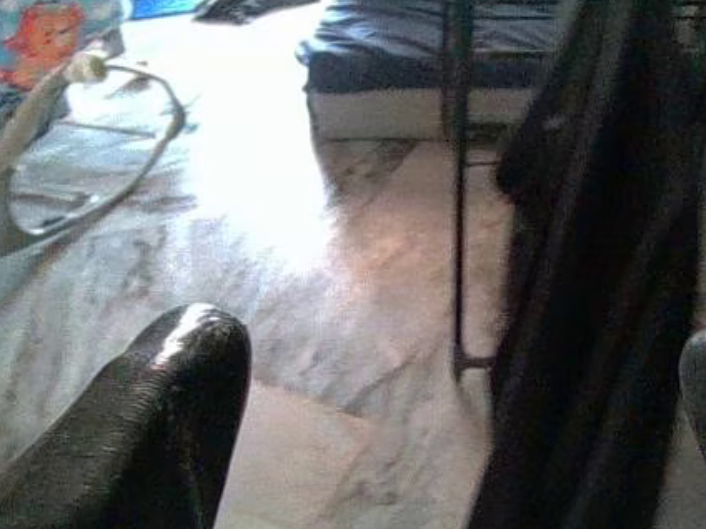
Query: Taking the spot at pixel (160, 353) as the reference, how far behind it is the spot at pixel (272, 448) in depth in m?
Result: around 0.924m
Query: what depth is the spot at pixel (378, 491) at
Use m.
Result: around 0.933m
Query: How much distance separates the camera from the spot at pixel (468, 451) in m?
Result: around 0.971m
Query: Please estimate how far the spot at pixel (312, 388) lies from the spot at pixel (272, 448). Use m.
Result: around 0.125m
